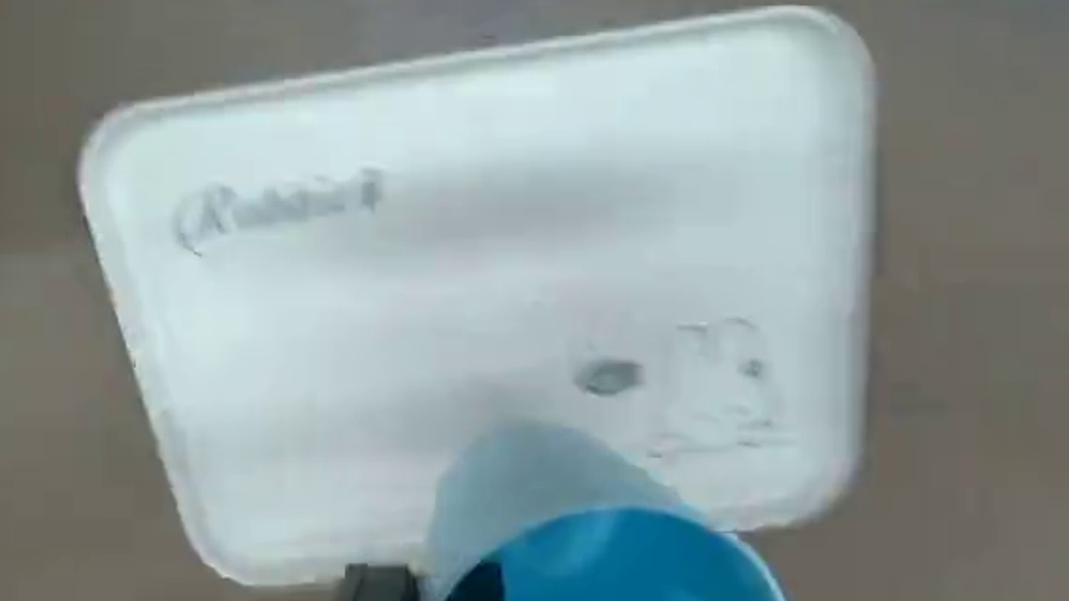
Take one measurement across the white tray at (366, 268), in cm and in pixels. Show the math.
Actual size ≈ 32.4 cm
Edges: (133, 361), (870, 252)
Size in pixels = √((870 − 133)² + (361 − 252)²) = 745 px
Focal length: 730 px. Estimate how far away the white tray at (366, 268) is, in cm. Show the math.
Depth = focal length × actual size ÷ size in pixels = 730 × 32.4 ÷ 745 = 31.7 cm
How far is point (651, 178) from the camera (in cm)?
29.8
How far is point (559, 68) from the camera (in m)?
0.283
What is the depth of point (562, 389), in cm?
32.9
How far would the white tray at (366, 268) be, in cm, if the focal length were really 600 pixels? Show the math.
Depth = focal length × actual size ÷ size in pixels = 600 × 32.4 ÷ 745 = 26.1 cm
